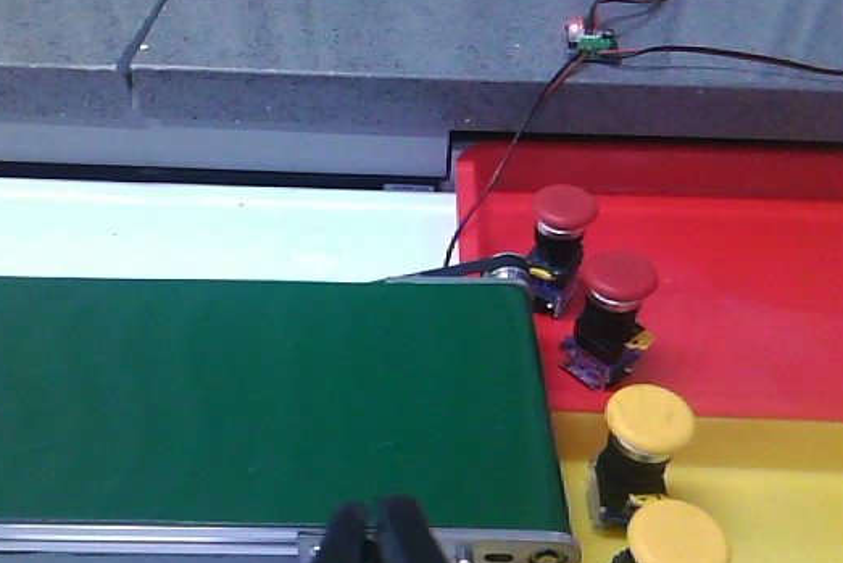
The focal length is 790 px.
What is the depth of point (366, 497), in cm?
32.9
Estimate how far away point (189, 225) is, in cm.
57.3
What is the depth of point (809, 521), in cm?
39.8
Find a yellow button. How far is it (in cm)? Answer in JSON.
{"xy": [679, 546], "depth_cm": 30.3}
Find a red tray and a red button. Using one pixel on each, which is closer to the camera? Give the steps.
Red tray: at (766, 239), depth ~ 55.4 cm
Red button: at (564, 207), depth ~ 45.6 cm
Depths: 45.6 < 55.4
Closer: red button
